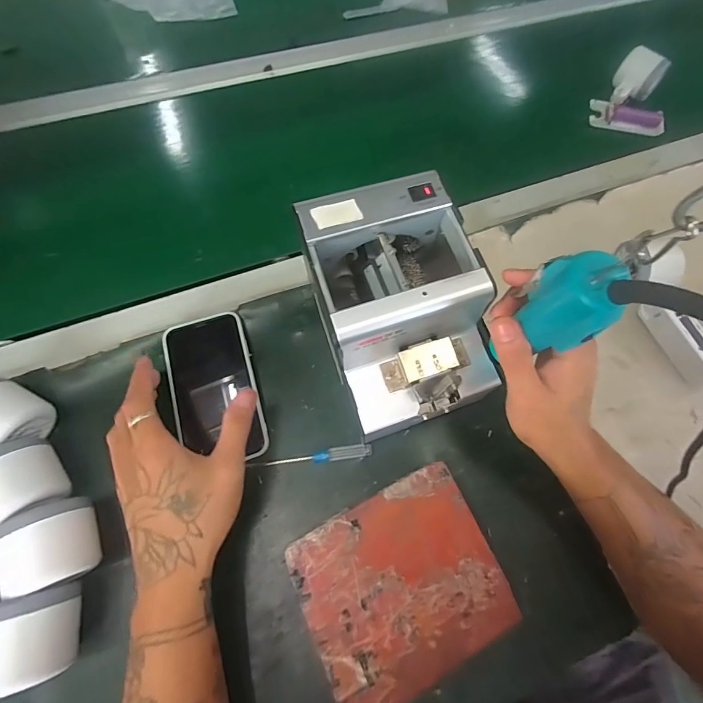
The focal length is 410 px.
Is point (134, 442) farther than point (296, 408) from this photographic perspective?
No

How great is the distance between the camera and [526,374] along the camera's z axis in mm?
274

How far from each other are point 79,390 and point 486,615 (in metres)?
0.41

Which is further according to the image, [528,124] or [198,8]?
[198,8]

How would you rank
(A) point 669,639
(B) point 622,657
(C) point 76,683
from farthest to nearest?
(B) point 622,657
(C) point 76,683
(A) point 669,639

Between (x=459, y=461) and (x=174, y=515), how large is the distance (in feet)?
0.81

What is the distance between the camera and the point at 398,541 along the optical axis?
1.118ft

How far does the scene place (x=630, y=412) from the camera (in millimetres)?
402

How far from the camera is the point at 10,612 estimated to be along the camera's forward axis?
335 mm

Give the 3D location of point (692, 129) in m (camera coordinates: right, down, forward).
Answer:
(1.129, -0.731, 1.147)

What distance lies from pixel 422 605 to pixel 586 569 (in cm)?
16.5

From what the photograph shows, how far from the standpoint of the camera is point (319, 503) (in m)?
0.39

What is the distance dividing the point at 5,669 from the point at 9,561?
0.210ft

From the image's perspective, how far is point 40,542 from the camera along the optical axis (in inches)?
13.59

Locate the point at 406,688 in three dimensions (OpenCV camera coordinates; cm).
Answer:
(4.3, 23.6, 31.7)

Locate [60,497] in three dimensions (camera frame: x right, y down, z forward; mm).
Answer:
(-231, 115, 383)

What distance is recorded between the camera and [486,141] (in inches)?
20.85

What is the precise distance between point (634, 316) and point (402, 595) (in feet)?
1.22

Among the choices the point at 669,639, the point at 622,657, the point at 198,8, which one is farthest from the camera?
the point at 198,8

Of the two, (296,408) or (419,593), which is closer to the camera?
(419,593)

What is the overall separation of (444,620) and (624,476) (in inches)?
6.91

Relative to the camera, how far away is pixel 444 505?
1.137 ft

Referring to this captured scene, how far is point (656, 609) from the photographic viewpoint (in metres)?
0.31
